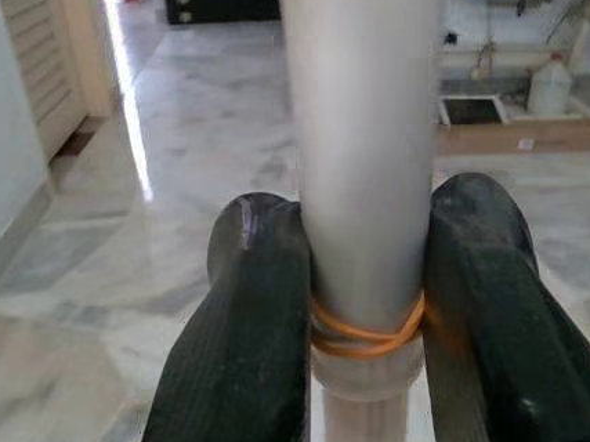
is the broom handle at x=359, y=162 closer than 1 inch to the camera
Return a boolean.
False

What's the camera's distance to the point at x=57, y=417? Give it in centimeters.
About 106.1 centimeters.

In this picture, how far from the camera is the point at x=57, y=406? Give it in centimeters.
About 108.2 centimeters.

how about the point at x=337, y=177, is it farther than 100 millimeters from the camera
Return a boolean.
False

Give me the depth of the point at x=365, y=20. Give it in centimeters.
About 6.5 centimeters.

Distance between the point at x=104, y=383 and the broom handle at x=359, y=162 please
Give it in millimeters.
About 1160 millimeters.

